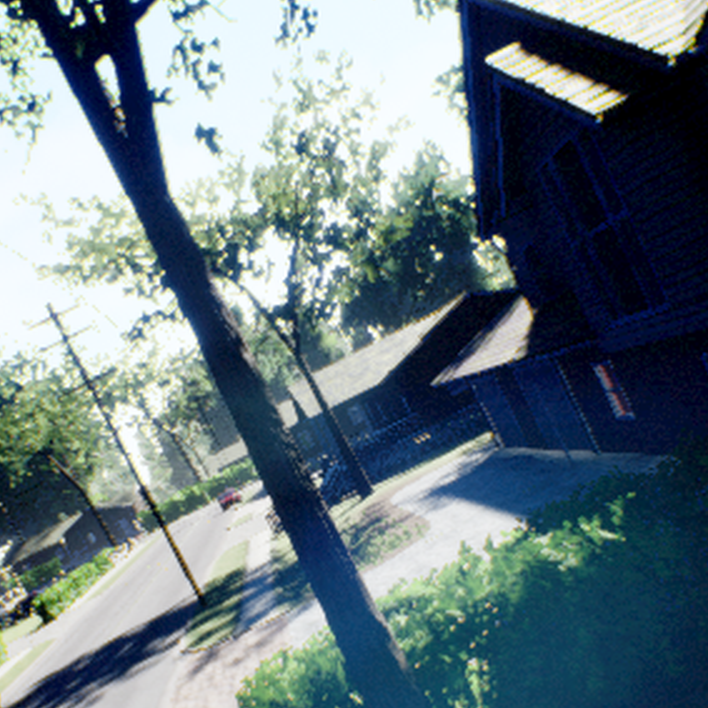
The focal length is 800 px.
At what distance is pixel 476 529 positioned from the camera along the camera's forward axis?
20635 mm

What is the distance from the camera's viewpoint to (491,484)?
2569 cm

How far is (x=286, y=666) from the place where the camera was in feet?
28.2

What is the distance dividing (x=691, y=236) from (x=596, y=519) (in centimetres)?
637

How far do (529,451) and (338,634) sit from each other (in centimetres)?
2138

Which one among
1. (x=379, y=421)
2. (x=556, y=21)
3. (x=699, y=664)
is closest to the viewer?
(x=699, y=664)

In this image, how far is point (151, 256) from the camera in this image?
36.4 m

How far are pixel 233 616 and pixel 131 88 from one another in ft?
61.3

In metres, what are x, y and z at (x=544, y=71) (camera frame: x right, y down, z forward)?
(3.17, -4.59, 14.50)

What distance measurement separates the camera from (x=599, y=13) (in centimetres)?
1479

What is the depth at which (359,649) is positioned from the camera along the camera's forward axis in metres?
7.86

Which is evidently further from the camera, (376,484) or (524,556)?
(376,484)

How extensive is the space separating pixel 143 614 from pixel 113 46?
30357 millimetres

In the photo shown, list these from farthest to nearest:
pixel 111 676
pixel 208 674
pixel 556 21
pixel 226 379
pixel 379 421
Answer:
1. pixel 379 421
2. pixel 111 676
3. pixel 208 674
4. pixel 556 21
5. pixel 226 379

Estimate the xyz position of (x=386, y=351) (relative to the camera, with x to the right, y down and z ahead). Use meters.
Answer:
(1.85, 0.23, 47.71)

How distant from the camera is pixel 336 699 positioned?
8084 mm

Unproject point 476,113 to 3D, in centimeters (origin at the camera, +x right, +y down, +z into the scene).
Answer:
(287, -548, 2026)

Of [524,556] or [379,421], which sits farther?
[379,421]

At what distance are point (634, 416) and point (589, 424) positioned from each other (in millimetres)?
2910

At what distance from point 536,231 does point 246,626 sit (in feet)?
42.6

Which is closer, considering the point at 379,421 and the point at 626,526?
the point at 626,526

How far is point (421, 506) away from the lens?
27650 mm

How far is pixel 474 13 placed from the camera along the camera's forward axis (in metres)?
18.8
